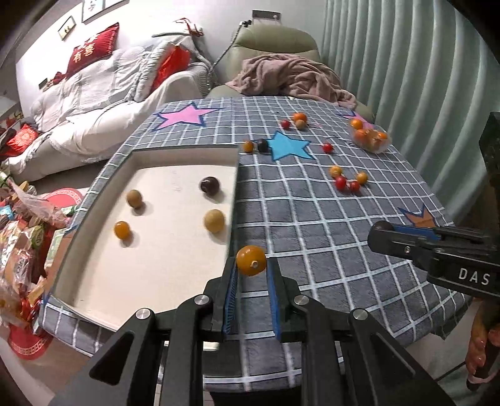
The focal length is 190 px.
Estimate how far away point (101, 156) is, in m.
1.01
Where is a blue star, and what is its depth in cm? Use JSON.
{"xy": [282, 146], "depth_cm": 37.7}
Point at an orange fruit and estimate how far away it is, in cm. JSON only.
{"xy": [356, 123], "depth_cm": 40.4}
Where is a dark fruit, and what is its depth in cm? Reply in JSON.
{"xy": [209, 185], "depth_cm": 25.5}
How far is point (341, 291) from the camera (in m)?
0.18
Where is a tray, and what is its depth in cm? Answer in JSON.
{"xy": [106, 278], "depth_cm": 17.2}
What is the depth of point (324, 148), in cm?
36.9
